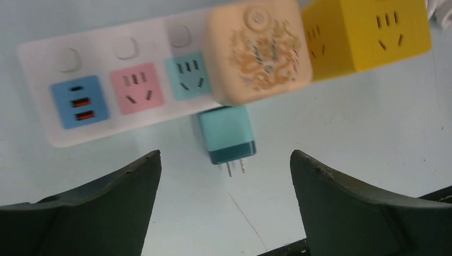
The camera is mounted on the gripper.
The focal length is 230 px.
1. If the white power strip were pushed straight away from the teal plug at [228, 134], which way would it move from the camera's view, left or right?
Left.
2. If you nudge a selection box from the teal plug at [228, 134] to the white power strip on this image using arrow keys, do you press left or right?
Left.
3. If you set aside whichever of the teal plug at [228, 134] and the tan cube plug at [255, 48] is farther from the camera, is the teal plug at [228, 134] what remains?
No.
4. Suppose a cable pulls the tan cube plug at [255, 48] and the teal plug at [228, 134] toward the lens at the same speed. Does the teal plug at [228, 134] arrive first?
No.
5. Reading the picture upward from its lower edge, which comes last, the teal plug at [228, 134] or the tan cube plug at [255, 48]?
The tan cube plug.
